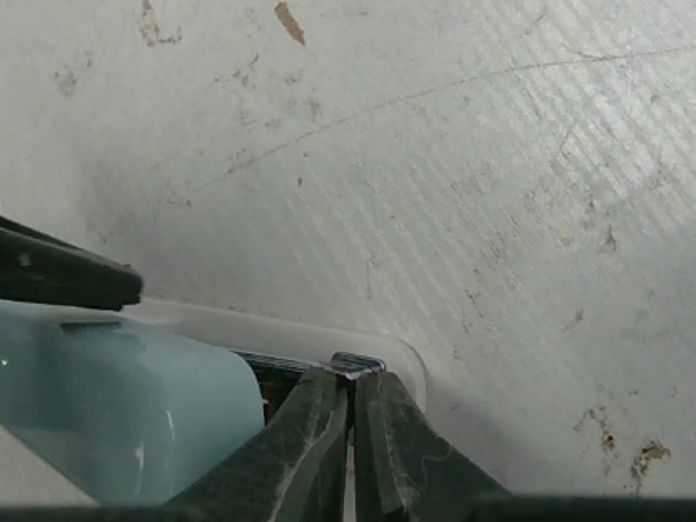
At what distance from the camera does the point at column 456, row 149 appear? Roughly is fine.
16 centimeters
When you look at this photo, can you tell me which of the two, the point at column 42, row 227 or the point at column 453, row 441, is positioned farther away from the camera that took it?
the point at column 42, row 227
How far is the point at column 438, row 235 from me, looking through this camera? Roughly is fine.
16 centimeters
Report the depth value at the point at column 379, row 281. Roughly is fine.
17 centimeters
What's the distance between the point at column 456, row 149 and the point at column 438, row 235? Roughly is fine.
2 centimeters
